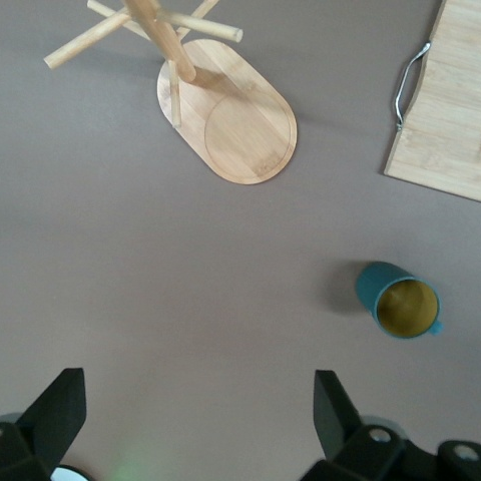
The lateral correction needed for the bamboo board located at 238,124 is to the right.
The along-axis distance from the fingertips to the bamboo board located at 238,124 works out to 16 in.
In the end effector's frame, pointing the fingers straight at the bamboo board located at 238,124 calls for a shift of 1 in right and 8 in up.
